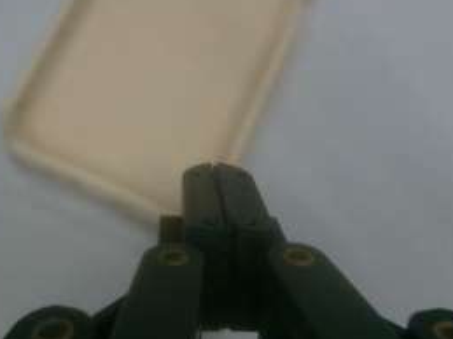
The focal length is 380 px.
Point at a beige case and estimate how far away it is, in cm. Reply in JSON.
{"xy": [135, 105], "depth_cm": 14.3}
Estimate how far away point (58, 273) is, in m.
0.128
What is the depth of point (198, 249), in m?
0.077
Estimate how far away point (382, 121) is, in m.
0.142
